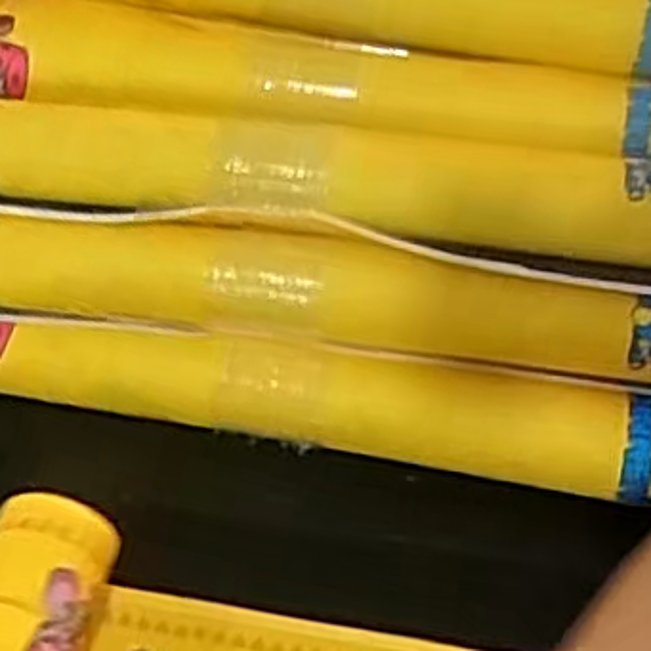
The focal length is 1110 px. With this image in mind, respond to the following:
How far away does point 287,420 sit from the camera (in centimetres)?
63.1

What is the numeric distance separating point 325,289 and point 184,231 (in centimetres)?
8.4

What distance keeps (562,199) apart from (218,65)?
8.86 inches

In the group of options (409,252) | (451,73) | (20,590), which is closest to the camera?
(20,590)

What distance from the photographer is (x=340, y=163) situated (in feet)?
1.93

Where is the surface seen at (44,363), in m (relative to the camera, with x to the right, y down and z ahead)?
(-0.161, 0.022, 0.638)

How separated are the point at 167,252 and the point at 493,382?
0.19m

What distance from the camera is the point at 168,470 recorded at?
629 millimetres

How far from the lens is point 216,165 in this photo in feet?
1.96

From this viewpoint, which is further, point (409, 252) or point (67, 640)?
point (409, 252)

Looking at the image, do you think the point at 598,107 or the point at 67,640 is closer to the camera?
the point at 67,640

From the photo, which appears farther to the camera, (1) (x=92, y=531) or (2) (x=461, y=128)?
(2) (x=461, y=128)

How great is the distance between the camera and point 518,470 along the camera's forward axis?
2.015 ft

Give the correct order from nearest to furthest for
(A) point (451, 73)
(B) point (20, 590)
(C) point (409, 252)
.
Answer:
(B) point (20, 590) < (C) point (409, 252) < (A) point (451, 73)

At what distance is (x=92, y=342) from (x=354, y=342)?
0.15 metres

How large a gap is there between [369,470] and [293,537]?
0.183ft

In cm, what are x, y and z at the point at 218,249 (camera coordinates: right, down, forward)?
(-5.9, -4.2, 60.7)

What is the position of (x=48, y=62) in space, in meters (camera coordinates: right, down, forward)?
(-0.165, -0.156, 0.647)

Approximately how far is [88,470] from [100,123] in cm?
19.5

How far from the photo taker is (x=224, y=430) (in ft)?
2.10

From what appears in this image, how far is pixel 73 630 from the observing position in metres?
0.52

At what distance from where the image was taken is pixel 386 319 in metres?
0.60

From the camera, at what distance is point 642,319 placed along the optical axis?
1.879 feet
